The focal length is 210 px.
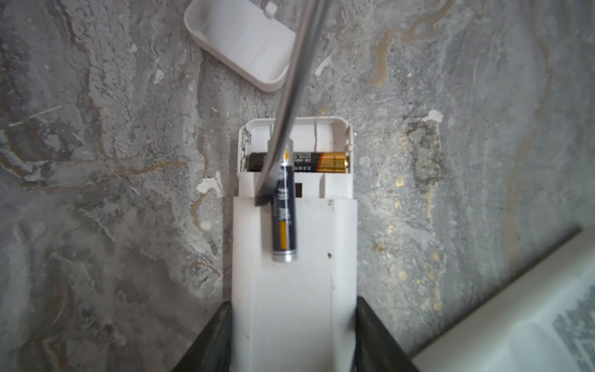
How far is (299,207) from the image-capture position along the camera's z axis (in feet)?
0.273

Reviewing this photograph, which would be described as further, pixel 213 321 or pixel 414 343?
pixel 414 343

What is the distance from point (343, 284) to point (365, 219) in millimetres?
38

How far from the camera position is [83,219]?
0.103 metres

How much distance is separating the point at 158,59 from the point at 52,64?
5.3cm

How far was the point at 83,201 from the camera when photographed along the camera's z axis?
103mm

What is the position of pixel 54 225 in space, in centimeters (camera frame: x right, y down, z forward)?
(-11.6, 1.5, 10.2)

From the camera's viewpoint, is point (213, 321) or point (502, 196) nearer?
point (213, 321)

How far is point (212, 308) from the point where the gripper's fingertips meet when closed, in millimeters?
39

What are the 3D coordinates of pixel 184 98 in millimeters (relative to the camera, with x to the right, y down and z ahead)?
(-55, -46, 108)

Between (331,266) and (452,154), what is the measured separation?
9.1 cm

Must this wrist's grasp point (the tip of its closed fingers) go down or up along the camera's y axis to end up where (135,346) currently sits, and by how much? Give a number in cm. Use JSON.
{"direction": "down", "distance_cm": 1.8}

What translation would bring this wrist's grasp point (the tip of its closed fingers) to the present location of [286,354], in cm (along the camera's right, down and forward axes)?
(-0.1, 0.9, -1.2)

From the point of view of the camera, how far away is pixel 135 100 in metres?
0.107

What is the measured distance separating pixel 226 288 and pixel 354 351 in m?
0.063

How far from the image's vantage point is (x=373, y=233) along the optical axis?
0.108 m

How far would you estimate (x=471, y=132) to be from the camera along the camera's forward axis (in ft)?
0.373

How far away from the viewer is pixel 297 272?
8.3 cm

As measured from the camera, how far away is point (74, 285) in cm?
10.1

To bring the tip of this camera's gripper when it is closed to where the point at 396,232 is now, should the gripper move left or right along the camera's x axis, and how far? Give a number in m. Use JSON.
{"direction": "right", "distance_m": 0.055}

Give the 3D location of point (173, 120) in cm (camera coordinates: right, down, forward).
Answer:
(-6.1, -3.5, 10.7)

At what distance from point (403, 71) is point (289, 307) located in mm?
125

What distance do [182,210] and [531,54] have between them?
0.208 metres

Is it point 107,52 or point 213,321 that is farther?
point 107,52

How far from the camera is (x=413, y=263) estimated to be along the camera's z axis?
10.8 cm
